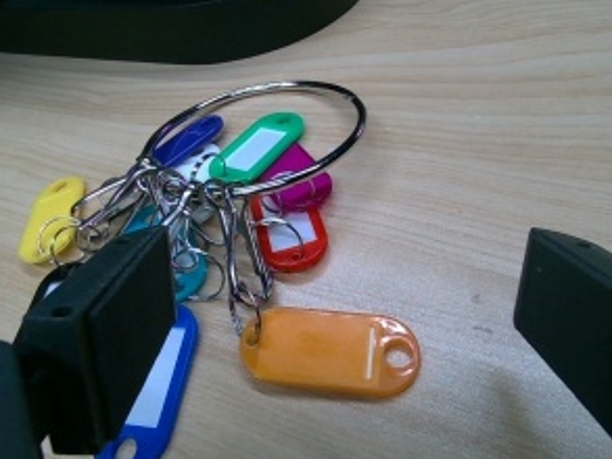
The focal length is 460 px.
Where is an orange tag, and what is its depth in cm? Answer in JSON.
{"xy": [331, 351], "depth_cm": 11.9}
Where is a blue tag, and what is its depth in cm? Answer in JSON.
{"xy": [149, 428], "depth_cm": 11.7}
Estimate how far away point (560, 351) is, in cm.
8.0
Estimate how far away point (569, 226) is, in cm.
13.4
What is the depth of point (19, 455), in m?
0.046
